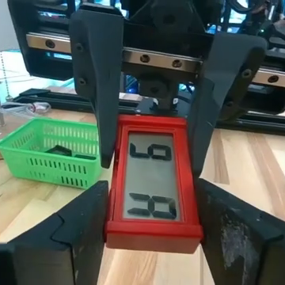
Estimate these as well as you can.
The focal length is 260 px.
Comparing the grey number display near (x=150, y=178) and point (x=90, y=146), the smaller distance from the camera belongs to the grey number display near (x=150, y=178).
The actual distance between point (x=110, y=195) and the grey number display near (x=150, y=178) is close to 1.8 centimeters.
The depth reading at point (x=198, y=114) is 12.4 centimeters.
